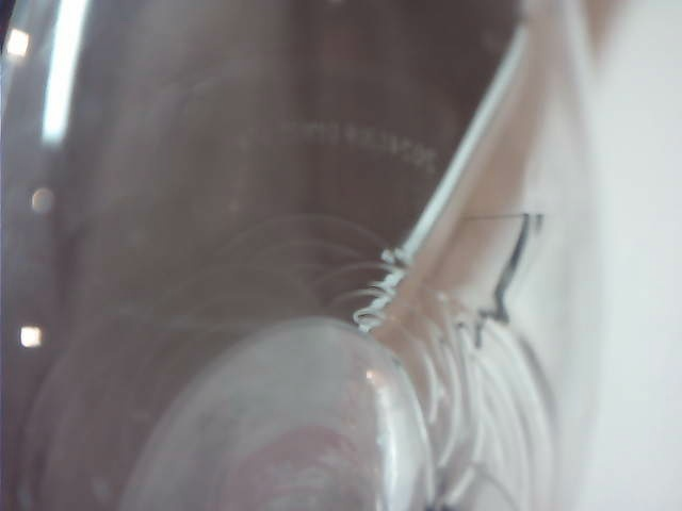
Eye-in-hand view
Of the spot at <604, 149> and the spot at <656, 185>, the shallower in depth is the spot at <656, 185>.
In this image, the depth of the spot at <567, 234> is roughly 345 mm.
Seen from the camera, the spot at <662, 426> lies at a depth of 226 mm.
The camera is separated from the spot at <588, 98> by 419 mm.
